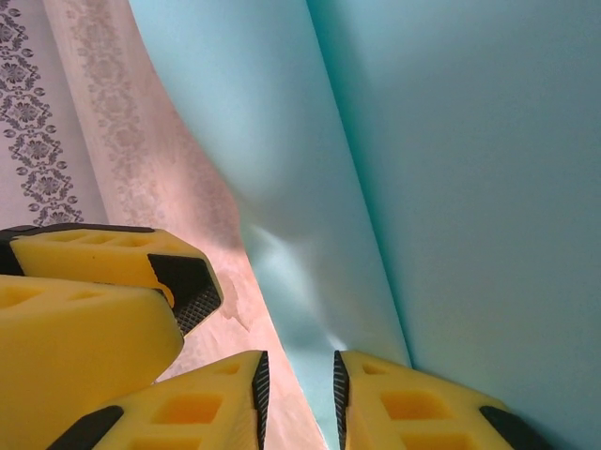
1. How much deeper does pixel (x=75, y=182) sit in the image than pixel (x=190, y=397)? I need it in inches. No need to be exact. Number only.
22
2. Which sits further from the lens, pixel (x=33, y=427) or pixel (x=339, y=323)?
pixel (x=339, y=323)
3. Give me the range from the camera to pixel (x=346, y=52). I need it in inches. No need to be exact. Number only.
3
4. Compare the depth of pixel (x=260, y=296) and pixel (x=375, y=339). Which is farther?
pixel (x=260, y=296)
